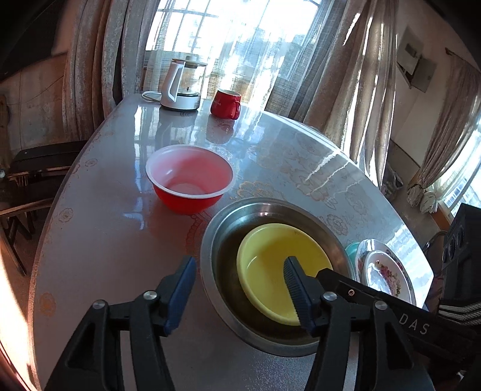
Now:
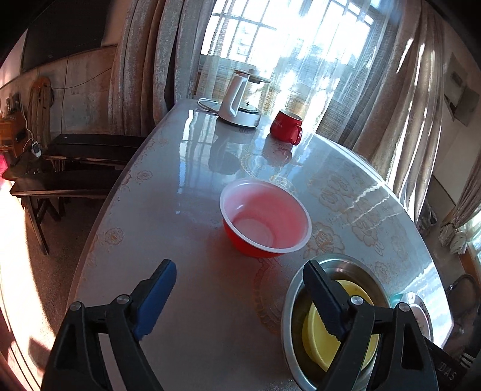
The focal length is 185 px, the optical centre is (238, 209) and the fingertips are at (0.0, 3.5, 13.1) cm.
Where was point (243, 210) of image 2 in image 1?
[175, 175]
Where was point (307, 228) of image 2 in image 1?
[232, 177]
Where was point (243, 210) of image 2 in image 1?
[175, 176]
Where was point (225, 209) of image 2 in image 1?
[152, 174]
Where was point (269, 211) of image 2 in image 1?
[200, 173]
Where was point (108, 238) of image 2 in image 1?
[61, 218]
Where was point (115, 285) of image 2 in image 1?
[68, 256]
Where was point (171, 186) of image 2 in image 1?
[116, 169]
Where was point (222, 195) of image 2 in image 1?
[148, 162]
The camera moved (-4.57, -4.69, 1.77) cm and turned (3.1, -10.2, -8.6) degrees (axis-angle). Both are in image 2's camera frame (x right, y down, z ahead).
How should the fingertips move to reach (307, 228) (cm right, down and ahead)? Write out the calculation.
Same point in image 1: (232, 177)
Lens distortion: too large to triangulate
Depth by eye ~ 21.3 cm
Right of the camera ~ 8.4 cm
Down from the camera ~ 2.3 cm
Offset = (right, down, depth) - fingertips = (8.4, 2.3, 21.3) - (0.0, 3.5, 13.1) = (8.4, -1.2, 8.2) cm
Between the fingers? no
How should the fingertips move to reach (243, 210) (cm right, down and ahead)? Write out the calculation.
Same point in image 1: (175, 176)
Lens distortion: too large to triangulate
Depth by eye ~ 25.9 cm
Right of the camera = (x - centre x) * depth / focal length = (243 - 238) * 25.9 / 185 = 0.7 cm
Down from the camera = (y - centre y) * depth / focal length = (210 - 209) * 25.9 / 185 = 0.1 cm
Offset = (right, down, depth) - fingertips = (0.7, 0.1, 25.9) - (0.0, 3.5, 13.1) = (0.7, -3.4, 12.8) cm
Between the fingers? no
